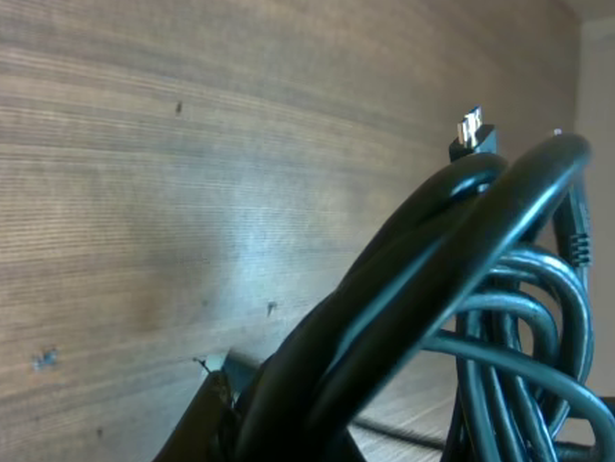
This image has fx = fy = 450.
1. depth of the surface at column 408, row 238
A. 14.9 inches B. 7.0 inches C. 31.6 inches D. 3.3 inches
D
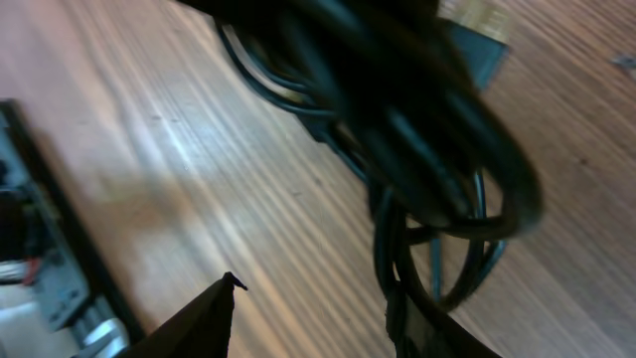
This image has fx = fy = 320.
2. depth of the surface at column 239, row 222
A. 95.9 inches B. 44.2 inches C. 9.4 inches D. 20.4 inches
C
